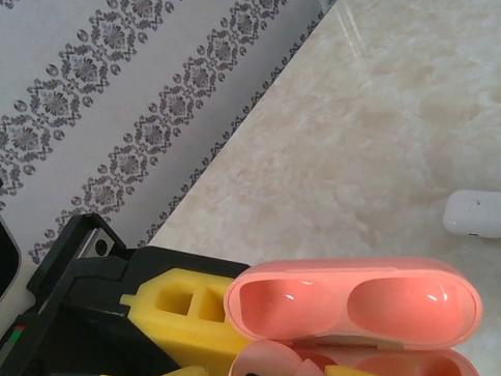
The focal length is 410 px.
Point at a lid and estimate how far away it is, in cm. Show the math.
Location: (408, 302)
Edge pixels: (225, 296), (481, 306)
Size in the image = √((481 − 225)² + (306 − 296)²) = 256 px
Real size ≈ 5.9 cm
Distance from the camera = focal length × real size / size in the image = 410 × 5.9 / 256 = 9.4 cm
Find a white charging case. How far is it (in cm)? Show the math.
Location: (475, 212)
Edge pixels: (478, 236), (483, 190)
Size in the image = √((483 − 478)² + (236 − 190)²) = 46 px
Real size ≈ 4.4 cm
Distance from the camera = focal length × real size / size in the image = 410 × 4.4 / 46 = 39.2 cm
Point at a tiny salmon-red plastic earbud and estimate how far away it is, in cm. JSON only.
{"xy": [270, 375], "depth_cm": 9.3}
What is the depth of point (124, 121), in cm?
59.6
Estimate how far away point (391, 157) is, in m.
0.469
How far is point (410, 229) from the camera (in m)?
0.413
